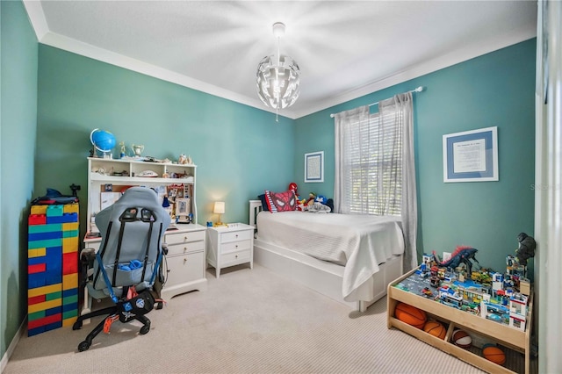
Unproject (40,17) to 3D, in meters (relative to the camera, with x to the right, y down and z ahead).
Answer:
(-2.19, -1.55, 2.01)

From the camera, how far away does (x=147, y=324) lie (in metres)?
1.82

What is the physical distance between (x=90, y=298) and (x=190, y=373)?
4.36 feet

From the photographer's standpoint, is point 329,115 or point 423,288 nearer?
point 423,288

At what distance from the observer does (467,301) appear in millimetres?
1654

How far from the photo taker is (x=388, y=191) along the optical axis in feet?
10.0

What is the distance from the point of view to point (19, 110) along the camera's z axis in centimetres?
175

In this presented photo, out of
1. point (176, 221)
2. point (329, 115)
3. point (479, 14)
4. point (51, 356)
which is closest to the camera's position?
point (51, 356)

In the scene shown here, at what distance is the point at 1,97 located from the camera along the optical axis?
4.71ft

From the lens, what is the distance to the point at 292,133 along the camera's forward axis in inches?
180

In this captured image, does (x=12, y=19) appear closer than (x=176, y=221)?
Yes

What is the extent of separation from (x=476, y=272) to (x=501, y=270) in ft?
1.79

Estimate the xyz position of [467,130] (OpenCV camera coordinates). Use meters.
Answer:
(2.10, -0.64, 2.48)

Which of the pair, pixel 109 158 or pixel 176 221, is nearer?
pixel 109 158

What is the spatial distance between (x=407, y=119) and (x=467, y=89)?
0.64 metres

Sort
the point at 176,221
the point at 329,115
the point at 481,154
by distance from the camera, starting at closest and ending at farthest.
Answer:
1. the point at 481,154
2. the point at 176,221
3. the point at 329,115

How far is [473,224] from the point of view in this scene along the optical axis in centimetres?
243

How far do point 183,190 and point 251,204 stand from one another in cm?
115

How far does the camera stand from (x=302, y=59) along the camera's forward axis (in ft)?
8.84

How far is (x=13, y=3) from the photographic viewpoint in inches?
62.9

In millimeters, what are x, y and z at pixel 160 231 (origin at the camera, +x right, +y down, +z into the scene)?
(-1005, 369, 1837)

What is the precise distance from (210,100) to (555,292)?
3.73 meters

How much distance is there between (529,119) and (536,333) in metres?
1.86
